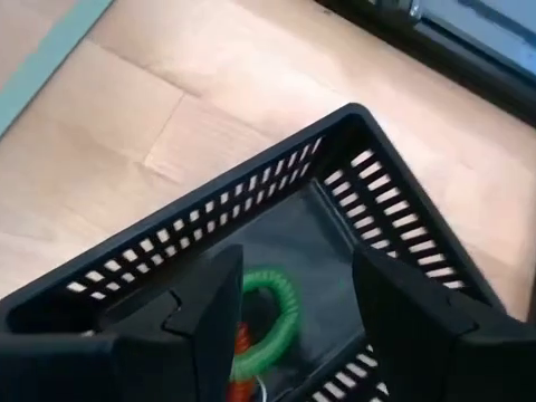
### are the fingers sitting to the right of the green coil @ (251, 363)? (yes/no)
Yes

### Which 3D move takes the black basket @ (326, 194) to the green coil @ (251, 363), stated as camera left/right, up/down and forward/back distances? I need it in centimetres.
3.8 cm to the left, 7.3 cm down, 4.1 cm back

